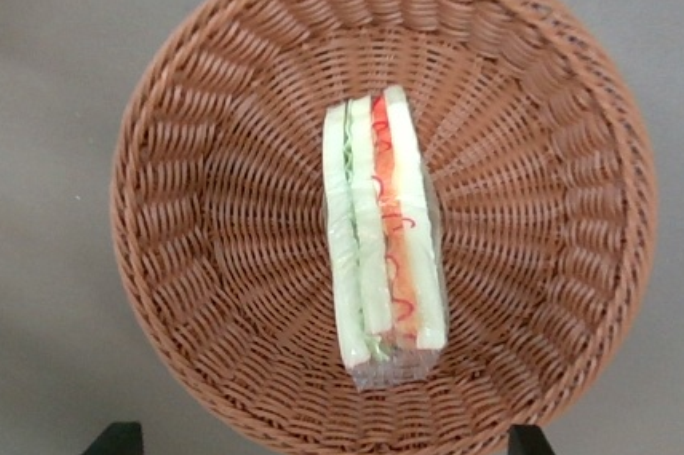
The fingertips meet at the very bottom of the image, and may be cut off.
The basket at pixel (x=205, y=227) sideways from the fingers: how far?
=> left 93mm
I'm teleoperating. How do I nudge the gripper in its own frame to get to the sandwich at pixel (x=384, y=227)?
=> right 16mm; up 35mm; forward 128mm
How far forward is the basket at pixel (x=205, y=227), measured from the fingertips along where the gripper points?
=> 230mm
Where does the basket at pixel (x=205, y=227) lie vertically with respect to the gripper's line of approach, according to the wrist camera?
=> up 19mm
